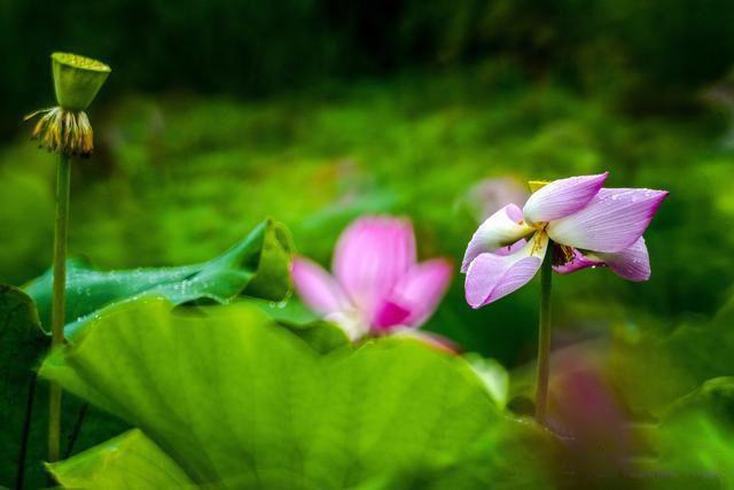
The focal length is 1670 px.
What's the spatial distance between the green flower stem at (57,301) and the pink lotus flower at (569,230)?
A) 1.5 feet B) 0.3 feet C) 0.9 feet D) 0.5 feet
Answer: A)
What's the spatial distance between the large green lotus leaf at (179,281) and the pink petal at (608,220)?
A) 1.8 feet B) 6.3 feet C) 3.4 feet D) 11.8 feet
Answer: A)
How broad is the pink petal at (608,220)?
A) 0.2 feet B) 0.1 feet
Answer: A)
